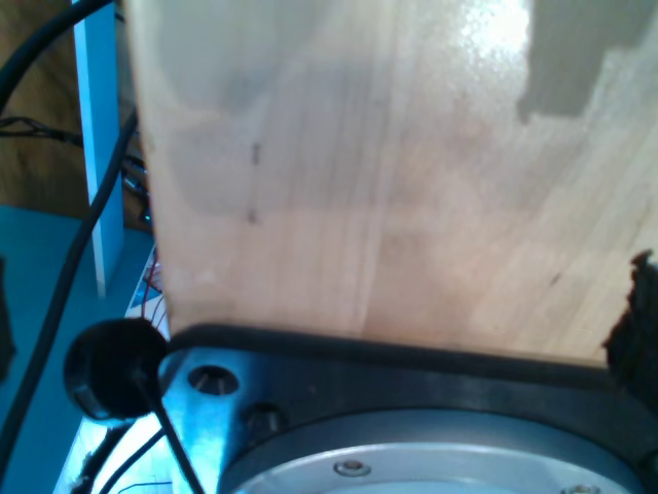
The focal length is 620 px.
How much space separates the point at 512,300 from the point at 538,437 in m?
0.033

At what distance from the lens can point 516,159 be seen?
10.5cm

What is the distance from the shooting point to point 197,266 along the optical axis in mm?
127

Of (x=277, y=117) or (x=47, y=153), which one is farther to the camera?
(x=47, y=153)

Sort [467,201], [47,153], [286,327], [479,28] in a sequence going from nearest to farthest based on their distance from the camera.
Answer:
[479,28] → [467,201] → [286,327] → [47,153]

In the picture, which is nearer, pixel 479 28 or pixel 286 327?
pixel 479 28

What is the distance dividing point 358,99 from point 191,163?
32mm

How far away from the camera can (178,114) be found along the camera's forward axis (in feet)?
0.341

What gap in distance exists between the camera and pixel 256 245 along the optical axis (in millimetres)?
122

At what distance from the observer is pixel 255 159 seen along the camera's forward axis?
109 mm

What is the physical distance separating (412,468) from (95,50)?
812 mm

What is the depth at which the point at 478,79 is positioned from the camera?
0.315 feet

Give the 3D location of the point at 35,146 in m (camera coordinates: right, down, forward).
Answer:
(-0.513, -0.184, 1.113)

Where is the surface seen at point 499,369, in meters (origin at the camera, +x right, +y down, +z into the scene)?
(0.038, 0.026, 0.139)

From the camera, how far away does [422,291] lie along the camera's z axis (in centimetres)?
12.8

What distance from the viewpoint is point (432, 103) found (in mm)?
99

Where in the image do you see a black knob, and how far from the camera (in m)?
(108, 368), 0.149 m

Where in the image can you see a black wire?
(62, 279)

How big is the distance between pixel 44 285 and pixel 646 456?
1112 mm
